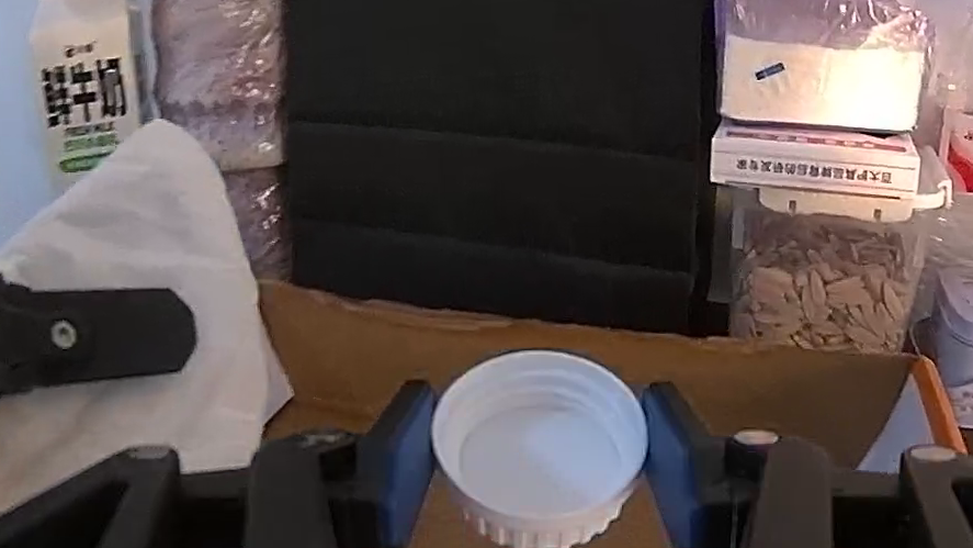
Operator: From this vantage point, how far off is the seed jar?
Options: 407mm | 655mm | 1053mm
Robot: 407mm
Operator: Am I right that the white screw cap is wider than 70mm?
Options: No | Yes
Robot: No
